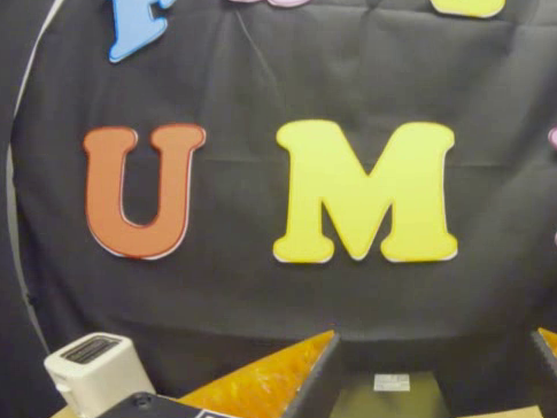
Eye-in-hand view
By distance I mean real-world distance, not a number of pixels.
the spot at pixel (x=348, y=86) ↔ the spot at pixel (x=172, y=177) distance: 0.416 metres
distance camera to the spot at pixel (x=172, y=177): 0.750 metres
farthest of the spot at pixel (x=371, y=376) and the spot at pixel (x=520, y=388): the spot at pixel (x=520, y=388)
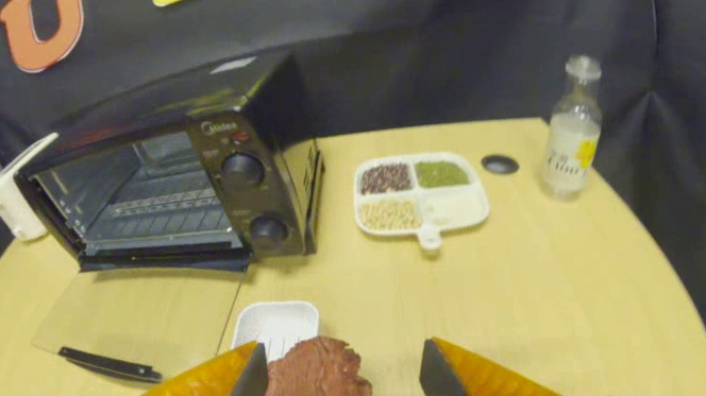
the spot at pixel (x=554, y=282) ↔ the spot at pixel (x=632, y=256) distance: 0.121 metres
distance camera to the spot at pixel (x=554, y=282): 0.287 metres
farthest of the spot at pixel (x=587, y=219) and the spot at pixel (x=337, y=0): the spot at pixel (x=337, y=0)
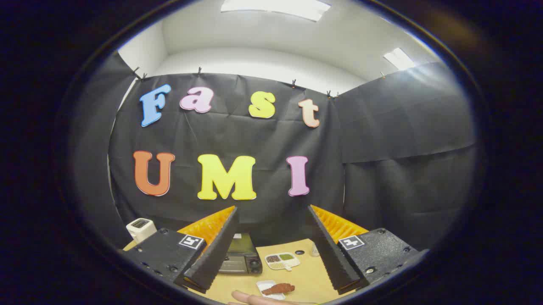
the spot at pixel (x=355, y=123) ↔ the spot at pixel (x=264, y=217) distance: 1.042 metres
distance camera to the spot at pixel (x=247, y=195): 0.770 metres
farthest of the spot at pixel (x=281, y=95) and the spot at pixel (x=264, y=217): the spot at pixel (x=281, y=95)
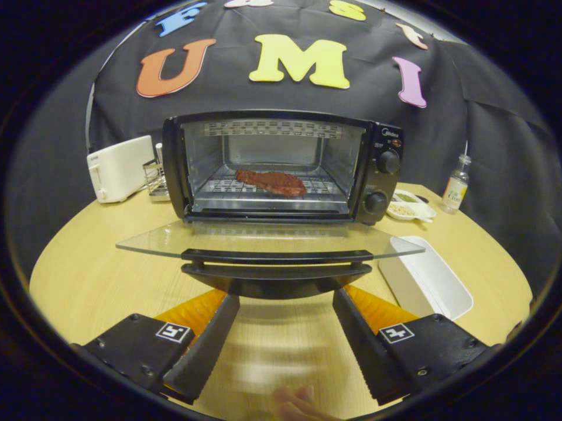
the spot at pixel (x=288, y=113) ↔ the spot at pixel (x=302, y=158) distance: 0.271 metres
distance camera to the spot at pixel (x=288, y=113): 0.211 metres
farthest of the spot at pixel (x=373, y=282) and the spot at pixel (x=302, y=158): the spot at pixel (x=302, y=158)
